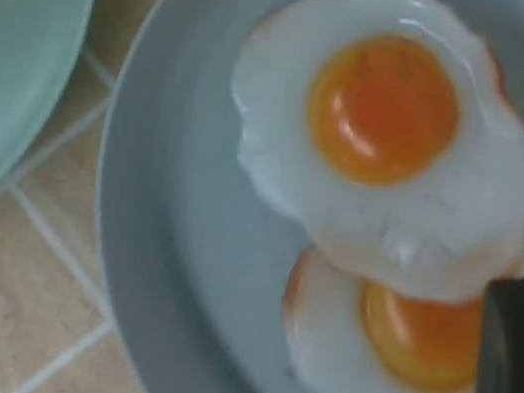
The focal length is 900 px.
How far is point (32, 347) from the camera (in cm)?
25.3
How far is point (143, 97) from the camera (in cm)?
24.1
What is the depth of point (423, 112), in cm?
22.7
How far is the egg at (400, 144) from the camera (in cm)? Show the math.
Physical size ≈ 9.0 cm
Edge pixels: (264, 22), (521, 252)
Size in the image = √((521 − 264)² + (252 − 22)²) = 345 px
Distance = focal length × physical size / size in the image = 900 × 9.0 / 345 = 23.5 cm
